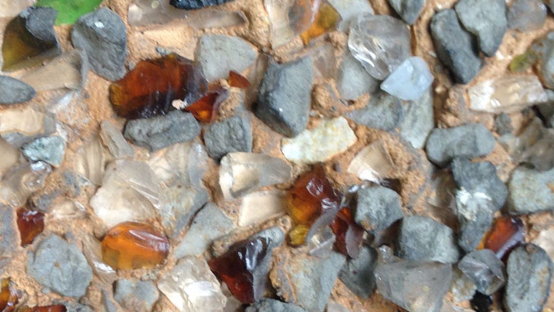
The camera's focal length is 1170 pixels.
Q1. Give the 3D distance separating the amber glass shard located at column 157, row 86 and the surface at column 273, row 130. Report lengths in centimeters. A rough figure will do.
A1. It's about 3 cm.

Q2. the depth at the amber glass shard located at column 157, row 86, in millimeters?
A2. It's roughly 235 mm from the lens.

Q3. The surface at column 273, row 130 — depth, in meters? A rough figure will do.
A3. Looks like 0.25 m.

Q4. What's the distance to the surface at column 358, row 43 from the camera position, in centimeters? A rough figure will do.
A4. Looks like 24 cm.

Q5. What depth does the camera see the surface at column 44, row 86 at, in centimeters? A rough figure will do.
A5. About 23 cm.

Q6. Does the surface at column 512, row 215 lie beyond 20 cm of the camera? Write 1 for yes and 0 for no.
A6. 1

